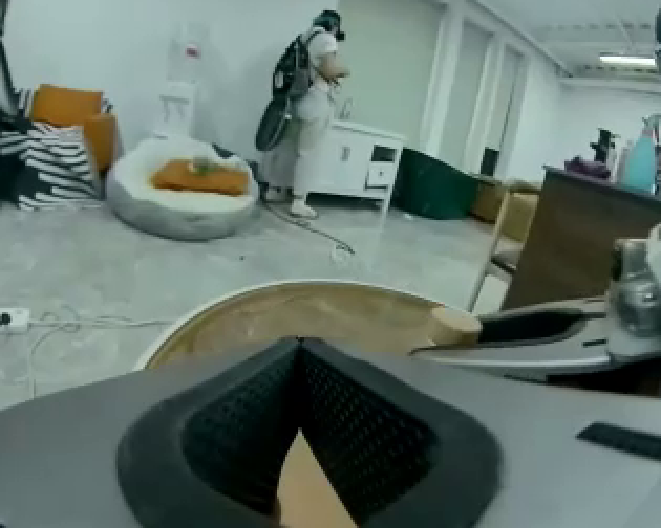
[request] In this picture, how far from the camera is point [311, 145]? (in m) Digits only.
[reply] 2.18
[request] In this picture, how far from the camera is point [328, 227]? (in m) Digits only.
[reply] 2.27
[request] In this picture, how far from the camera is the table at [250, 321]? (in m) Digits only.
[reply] 0.50
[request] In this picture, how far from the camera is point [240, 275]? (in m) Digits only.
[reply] 1.39
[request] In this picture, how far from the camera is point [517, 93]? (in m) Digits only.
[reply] 3.95
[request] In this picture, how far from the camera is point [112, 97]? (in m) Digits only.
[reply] 1.85
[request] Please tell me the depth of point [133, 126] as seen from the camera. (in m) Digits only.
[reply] 2.03
